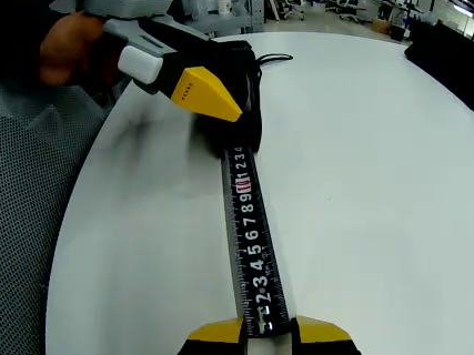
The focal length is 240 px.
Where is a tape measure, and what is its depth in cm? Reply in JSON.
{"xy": [256, 276], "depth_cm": 12.7}
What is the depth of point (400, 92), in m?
0.273
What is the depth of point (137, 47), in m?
0.115
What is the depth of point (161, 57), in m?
0.122
